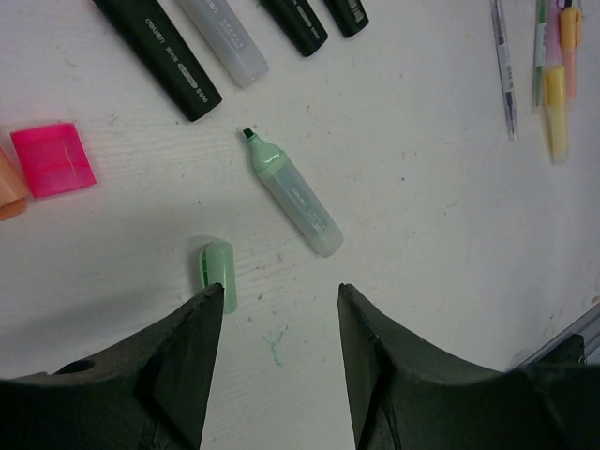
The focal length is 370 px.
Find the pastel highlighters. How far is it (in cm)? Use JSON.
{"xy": [555, 94], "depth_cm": 42.0}
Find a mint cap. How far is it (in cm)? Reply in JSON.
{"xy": [217, 274], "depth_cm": 20.6}
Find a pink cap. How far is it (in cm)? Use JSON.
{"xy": [52, 159], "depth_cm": 16.4}
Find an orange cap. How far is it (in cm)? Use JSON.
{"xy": [7, 197], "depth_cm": 15.4}
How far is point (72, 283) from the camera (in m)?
0.183
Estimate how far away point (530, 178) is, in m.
0.430
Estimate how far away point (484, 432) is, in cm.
4.3
